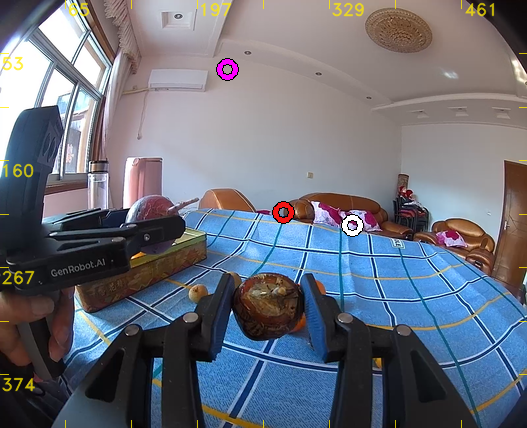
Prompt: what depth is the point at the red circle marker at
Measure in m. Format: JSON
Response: {"value_m": 3.0}

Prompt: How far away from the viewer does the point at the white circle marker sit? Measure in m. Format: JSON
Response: {"value_m": 2.5}

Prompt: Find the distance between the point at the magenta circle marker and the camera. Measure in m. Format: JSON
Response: {"value_m": 2.2}

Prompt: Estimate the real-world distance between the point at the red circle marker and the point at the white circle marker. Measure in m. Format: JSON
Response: {"value_m": 1.0}

